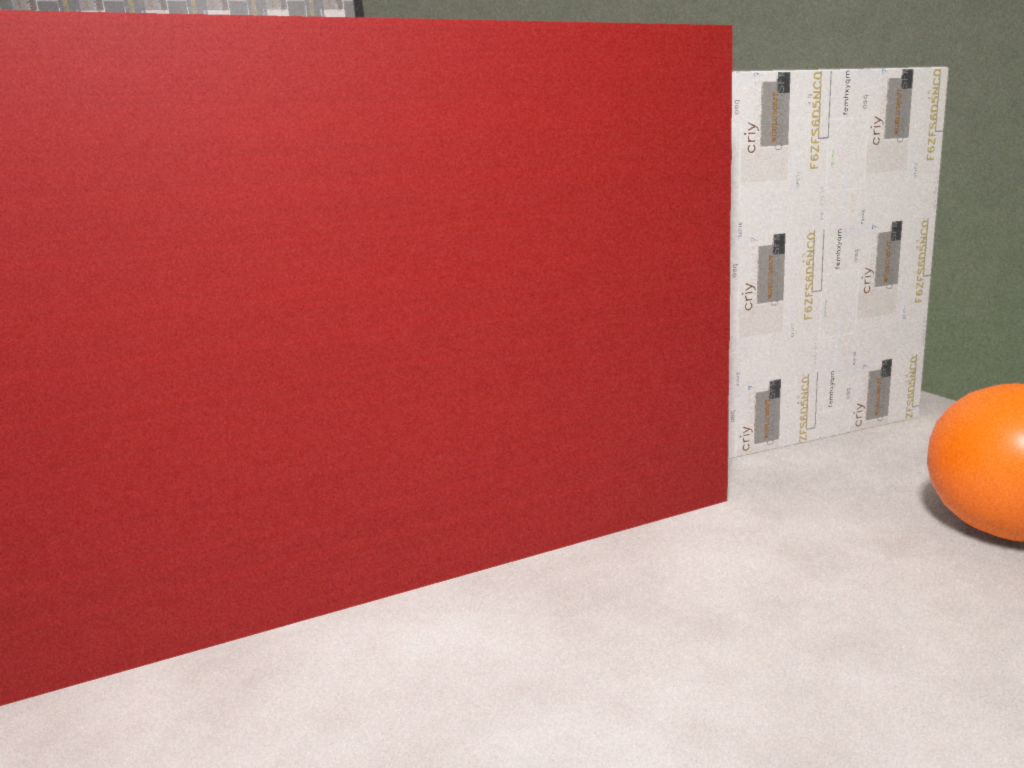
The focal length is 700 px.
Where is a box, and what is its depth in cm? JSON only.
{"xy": [830, 249], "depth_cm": 39.8}
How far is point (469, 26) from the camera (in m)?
0.26
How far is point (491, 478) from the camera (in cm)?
30.1
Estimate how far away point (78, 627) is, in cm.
24.8
